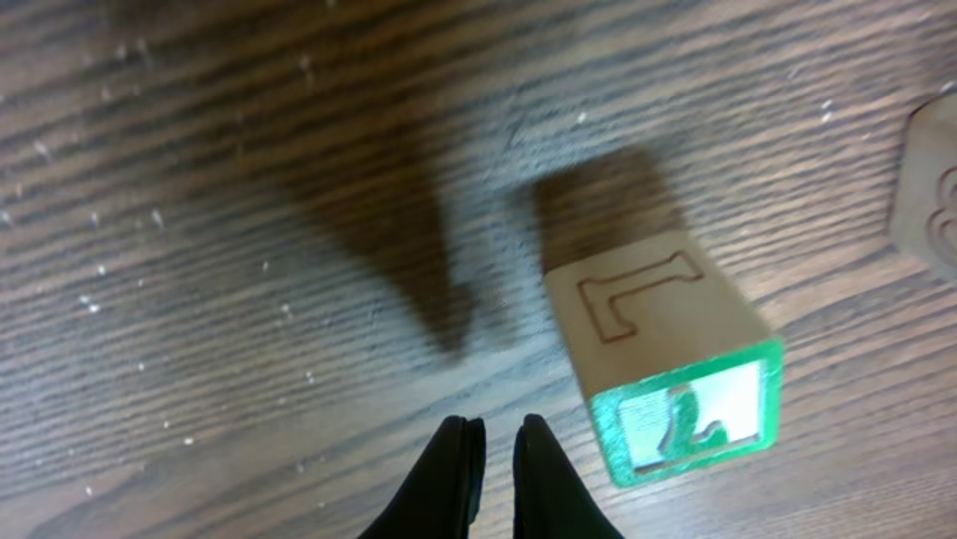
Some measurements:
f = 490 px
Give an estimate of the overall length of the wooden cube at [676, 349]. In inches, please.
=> 1.6
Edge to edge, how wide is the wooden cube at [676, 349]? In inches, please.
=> 1.1
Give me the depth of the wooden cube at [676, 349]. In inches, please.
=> 2.8
